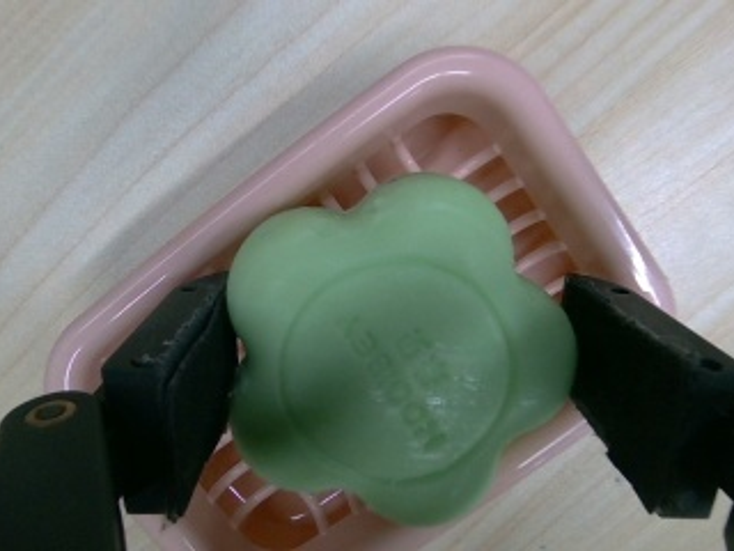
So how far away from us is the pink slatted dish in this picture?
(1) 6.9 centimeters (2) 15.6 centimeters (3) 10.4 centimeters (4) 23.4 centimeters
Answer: (3) 10.4 centimeters
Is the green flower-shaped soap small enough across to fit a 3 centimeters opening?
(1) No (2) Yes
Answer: (1) No
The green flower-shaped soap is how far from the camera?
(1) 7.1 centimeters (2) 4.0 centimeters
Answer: (1) 7.1 centimeters
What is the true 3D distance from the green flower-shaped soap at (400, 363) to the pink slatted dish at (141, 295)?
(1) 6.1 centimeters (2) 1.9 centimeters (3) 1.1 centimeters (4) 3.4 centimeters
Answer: (1) 6.1 centimeters
